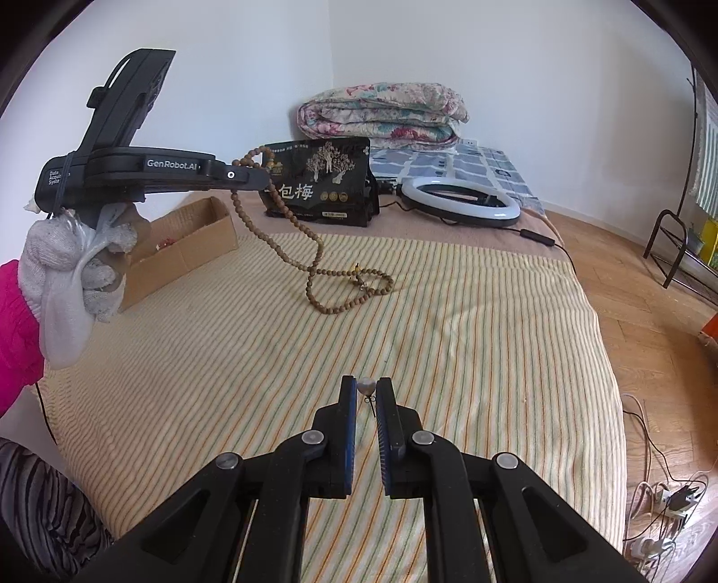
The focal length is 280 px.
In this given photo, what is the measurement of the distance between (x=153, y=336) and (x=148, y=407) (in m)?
0.11

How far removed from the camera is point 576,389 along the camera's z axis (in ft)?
0.68

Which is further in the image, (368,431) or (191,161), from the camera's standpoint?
(368,431)

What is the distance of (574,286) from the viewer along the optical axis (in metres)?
0.31

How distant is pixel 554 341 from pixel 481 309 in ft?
0.31

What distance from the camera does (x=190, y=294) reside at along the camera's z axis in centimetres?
34.6

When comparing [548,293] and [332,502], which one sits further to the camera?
[548,293]

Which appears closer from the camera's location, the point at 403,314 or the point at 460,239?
the point at 403,314

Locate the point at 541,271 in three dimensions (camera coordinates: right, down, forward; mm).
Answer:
(263, -58, 338)

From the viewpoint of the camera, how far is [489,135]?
1221 millimetres

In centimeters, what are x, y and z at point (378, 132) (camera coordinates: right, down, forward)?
(7.8, -77.1, 101.6)

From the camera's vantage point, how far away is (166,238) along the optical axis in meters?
0.46

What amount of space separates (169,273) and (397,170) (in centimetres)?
71.4

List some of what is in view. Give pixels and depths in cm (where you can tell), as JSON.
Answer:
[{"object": "small earring", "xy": [366, 386], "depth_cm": 12.7}, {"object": "wooden bead strand", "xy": [314, 256]}]

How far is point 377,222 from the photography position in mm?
470

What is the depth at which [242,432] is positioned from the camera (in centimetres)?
20.3

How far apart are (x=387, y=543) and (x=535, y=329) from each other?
0.26 meters

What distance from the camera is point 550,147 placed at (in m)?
1.11
